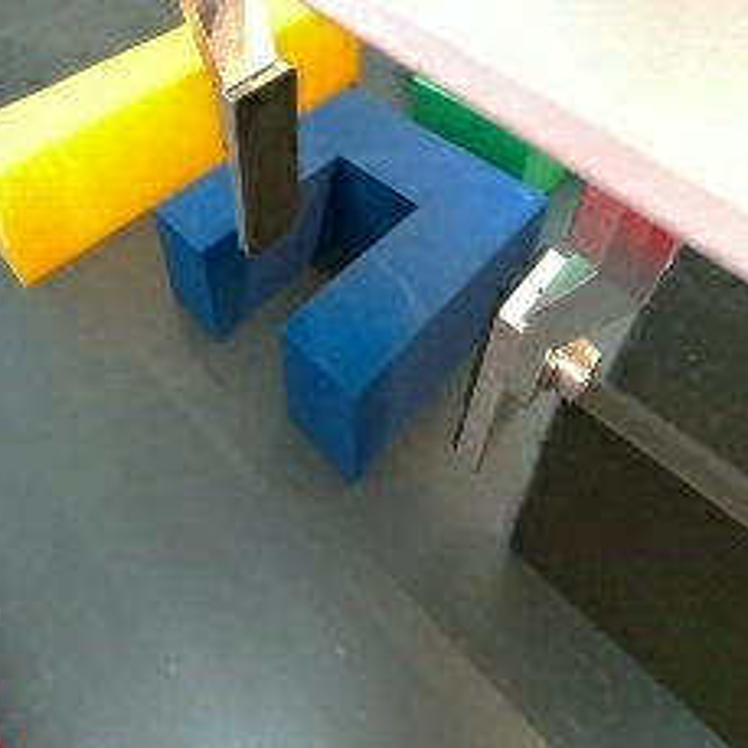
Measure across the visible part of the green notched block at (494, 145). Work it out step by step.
True size ≈ 7.1 cm
Opposite edges: (412, 96), (555, 181)
Size in the image = √((555 - 412)² + (181 - 96)²) = 166 px
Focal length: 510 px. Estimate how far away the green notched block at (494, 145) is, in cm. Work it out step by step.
Distance from the camera = focal length × true size / size in the image = 510 × 7.1 / 166 = 21.8 cm
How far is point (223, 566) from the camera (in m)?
0.14
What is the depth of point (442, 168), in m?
0.19
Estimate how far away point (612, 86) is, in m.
0.06
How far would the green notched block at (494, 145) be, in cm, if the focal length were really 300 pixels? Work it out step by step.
Distance from the camera = focal length × true size / size in the image = 300 × 7.1 / 166 = 12.8 cm
